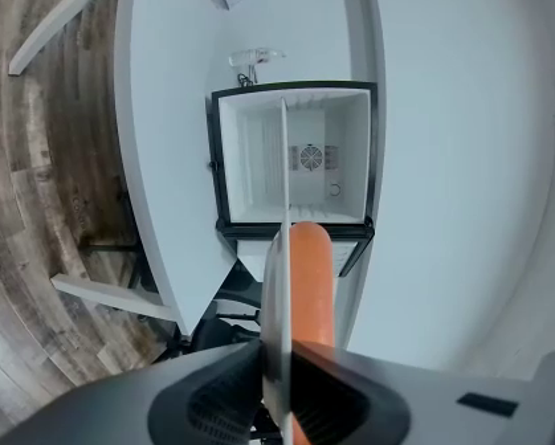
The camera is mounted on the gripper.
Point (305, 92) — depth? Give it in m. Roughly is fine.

0.49

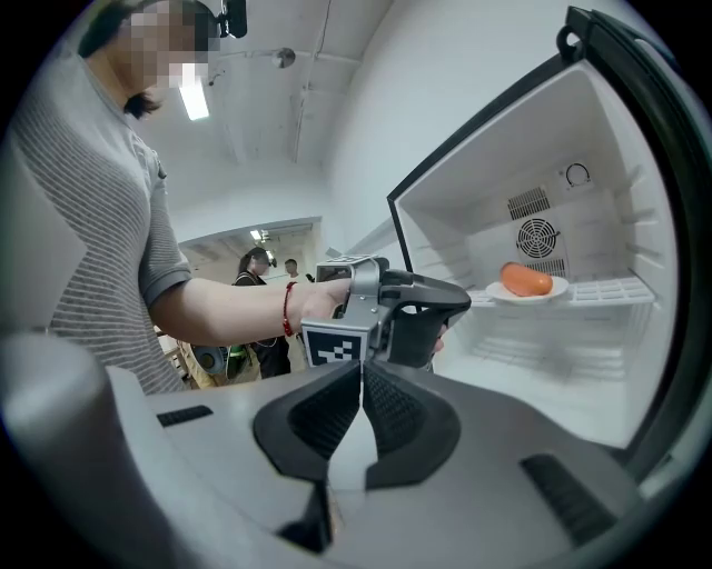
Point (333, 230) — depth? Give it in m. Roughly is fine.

2.73

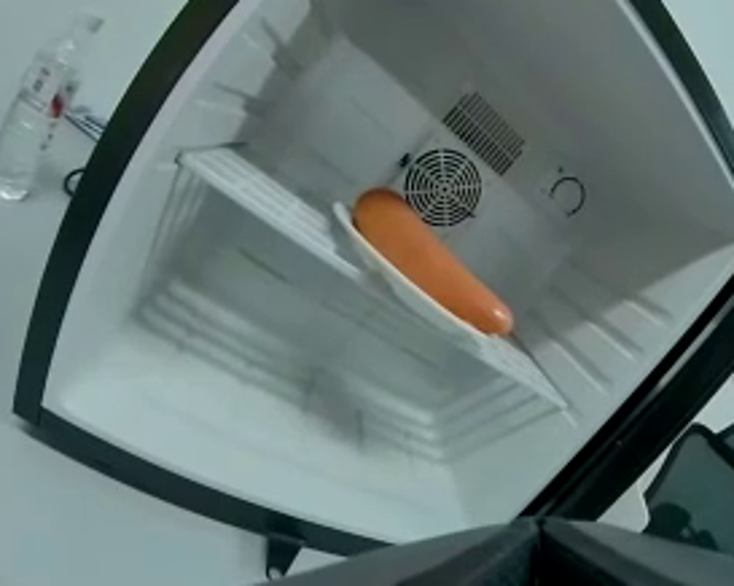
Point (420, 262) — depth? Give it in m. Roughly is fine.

0.29

